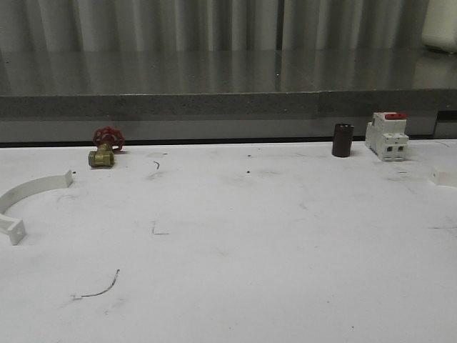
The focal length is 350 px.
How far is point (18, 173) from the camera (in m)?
0.555
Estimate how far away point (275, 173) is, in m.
0.546
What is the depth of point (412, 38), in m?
1.267
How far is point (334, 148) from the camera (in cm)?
58.6
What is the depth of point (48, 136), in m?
0.661
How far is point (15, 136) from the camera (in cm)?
65.7
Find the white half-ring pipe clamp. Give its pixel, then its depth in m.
(16, 230), 0.386 m
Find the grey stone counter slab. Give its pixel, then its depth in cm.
(36, 84), 128.8 cm
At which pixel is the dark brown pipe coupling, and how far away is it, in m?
(343, 140), 0.577 m
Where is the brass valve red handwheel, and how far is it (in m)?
(106, 137), 0.602 m
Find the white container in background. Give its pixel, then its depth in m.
(439, 28), 1.014 m
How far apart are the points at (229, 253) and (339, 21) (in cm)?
114.8
